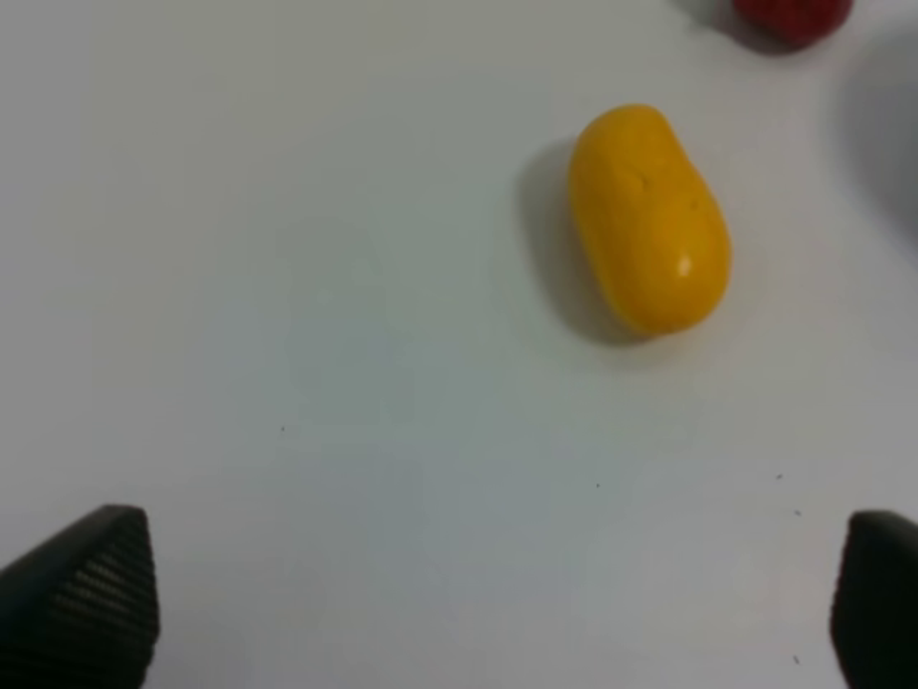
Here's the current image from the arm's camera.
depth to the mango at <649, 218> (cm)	35.9
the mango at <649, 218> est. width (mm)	59
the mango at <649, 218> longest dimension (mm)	102
